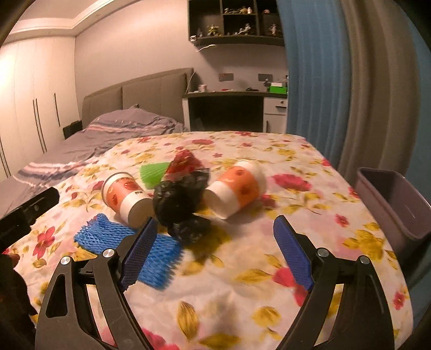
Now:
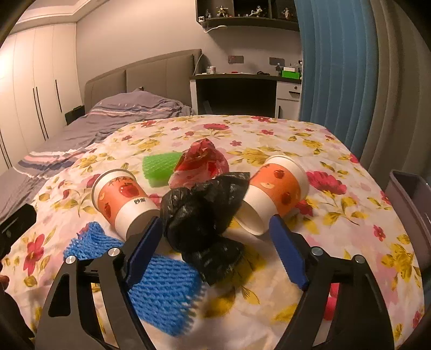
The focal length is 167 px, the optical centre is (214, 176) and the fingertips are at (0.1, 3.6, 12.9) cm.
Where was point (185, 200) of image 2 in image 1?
[169, 187]
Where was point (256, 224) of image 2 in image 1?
[223, 211]
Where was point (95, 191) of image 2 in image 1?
[105, 187]
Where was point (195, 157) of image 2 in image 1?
[179, 162]
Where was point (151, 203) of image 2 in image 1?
[146, 195]
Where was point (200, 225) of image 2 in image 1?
[178, 203]
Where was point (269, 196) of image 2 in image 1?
[231, 188]
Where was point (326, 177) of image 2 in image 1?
[293, 178]
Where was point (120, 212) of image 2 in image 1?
[124, 200]
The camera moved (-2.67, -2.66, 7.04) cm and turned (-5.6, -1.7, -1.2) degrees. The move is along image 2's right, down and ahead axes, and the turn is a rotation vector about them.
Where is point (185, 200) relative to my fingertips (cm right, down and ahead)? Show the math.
Same point in image 1: (169, 187)
Lens distortion: small
Corrected for the turn = (169, 187) rotated by (5.6, 1.7, 1.2) degrees = (174, 170)
Disparity in y = 170 − 200 = -30 px
Pixels from centre = 170 − 176 = -6 px
Depth = (focal length × move down − pixels from centre × move ahead) ÷ disparity = (167 × (-2.66) − (-6) × 7.04) ÷ (-30) = (-444.22 − (-42.24)) ÷ (-30) = -401.98 ÷ (-30) = 13.4 cm
Right of the camera = (x − centre x) × depth ÷ focal length = (185 − 214) × 13.4 ÷ 167 = -2.3 cm
Down from the camera = (y − centre y) × depth ÷ focal length = (200 − 176) × 13.4 ÷ 167 = 1.9 cm
Offset = (right, down, depth) − fingertips = (-2.3, 1.9, 13.4) − (0.1, 3.6, 12.9) = (-2.4, -1.7, 0.5) cm
Would the fingertips close on that exact spot? maybe
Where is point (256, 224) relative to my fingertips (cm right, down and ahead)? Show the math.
Same point in image 1: (223, 211)
Lens distortion: too large to triangulate
Depth by eye ≈ 16.6 cm
Right of the camera ≈ 4.4 cm
Down from the camera ≈ 5.1 cm
Offset = (right, down, depth) − fingertips = (4.4, 5.1, 16.6) − (0.1, 3.6, 12.9) = (4.3, 1.5, 3.7) cm
Would the fingertips close on that exact spot? no
